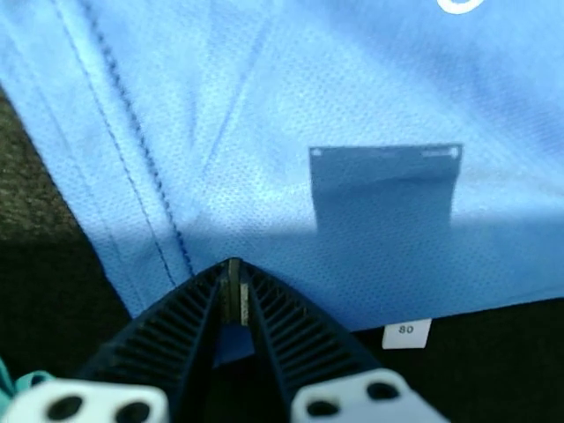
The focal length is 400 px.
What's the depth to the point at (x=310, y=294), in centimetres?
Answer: 13.1 centimetres from the camera.
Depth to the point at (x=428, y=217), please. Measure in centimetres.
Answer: 12.6 centimetres from the camera.
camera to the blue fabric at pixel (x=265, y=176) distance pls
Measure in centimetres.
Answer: 12.4 centimetres.
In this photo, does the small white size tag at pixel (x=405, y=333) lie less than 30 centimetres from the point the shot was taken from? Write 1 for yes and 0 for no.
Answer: 1
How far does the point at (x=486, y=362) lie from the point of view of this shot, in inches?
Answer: Its depth is about 5.7 inches.
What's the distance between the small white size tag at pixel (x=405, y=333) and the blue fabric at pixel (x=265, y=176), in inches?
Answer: Straight line: 2.9 inches.
